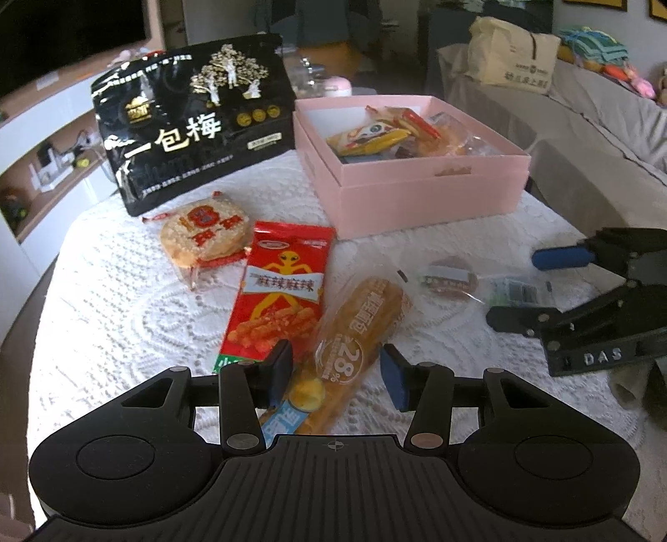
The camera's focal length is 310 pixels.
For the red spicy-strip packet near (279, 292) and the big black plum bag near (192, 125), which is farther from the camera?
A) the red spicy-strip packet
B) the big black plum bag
B
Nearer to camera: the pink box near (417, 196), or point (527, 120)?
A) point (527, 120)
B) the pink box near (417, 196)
B
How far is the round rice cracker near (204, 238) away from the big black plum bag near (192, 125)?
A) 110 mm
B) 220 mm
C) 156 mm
C
